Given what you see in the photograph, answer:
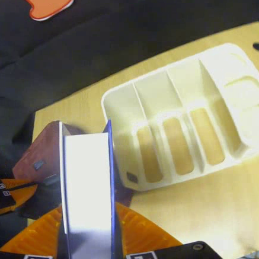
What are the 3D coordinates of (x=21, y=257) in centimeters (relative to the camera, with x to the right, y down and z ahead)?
(-4.4, 6.8, 5.9)

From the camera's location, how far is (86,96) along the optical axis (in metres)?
0.73

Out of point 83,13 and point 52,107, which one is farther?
point 52,107

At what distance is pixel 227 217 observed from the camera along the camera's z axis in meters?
0.38

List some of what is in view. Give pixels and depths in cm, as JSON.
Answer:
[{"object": "book", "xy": [87, 204], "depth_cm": 12.2}]

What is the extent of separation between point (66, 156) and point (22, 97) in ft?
2.30

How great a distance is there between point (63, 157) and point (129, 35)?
20.47 inches

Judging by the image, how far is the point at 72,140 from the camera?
13.3 cm

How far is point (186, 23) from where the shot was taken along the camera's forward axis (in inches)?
19.82

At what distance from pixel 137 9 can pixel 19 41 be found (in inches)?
13.79

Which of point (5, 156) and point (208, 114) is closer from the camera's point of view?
point (208, 114)

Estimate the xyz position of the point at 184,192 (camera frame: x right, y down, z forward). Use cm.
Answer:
(15.2, 18.3, 46.1)

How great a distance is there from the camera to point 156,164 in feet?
1.70

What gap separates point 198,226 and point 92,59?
2.081 ft

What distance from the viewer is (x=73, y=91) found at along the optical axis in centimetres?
72.4

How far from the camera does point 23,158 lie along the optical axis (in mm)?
597

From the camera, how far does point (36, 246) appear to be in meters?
0.08

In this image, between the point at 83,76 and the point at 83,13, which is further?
the point at 83,76
